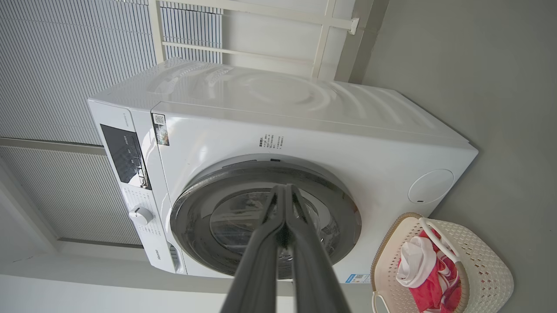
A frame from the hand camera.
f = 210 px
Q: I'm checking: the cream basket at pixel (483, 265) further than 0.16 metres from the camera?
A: yes
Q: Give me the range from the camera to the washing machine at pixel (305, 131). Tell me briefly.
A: It's 0.424 metres away.
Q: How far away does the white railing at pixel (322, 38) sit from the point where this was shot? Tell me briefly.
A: 1.067 metres.
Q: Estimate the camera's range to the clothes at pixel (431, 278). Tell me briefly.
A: Close to 0.444 metres.
